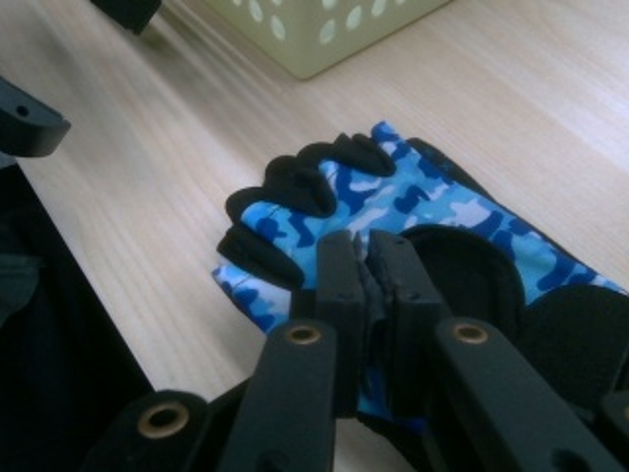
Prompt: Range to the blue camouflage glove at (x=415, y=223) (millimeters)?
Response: I'd say 112 millimeters.

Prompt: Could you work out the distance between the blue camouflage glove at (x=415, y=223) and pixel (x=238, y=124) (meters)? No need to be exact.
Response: About 0.10 meters, straight-line.

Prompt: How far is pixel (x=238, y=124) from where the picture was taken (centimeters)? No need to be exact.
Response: It's 18 centimeters away.

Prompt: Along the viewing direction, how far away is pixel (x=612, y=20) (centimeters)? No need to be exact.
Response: Approximately 22 centimeters.

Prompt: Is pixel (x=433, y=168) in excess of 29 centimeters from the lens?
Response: no

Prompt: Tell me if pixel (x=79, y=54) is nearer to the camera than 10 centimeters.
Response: no

